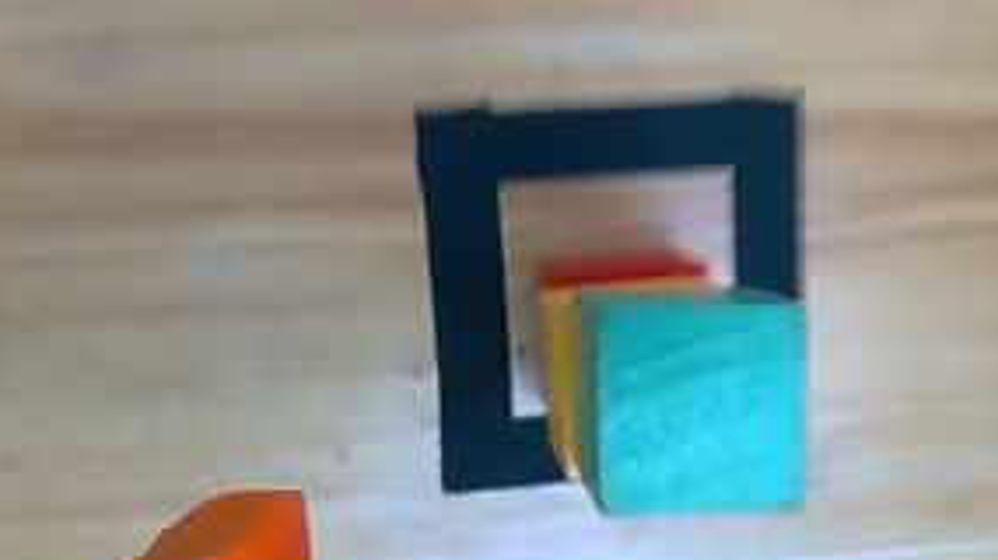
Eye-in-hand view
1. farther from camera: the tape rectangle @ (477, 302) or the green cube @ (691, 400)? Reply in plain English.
Comparing the tape rectangle @ (477, 302) with the green cube @ (691, 400), the object at greater depth is the tape rectangle.
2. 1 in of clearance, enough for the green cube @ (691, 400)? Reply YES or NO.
NO.
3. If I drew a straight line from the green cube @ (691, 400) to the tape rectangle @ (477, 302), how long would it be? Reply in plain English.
Straight-line distance, the green cube @ (691, 400) to the tape rectangle @ (477, 302): 5 in.
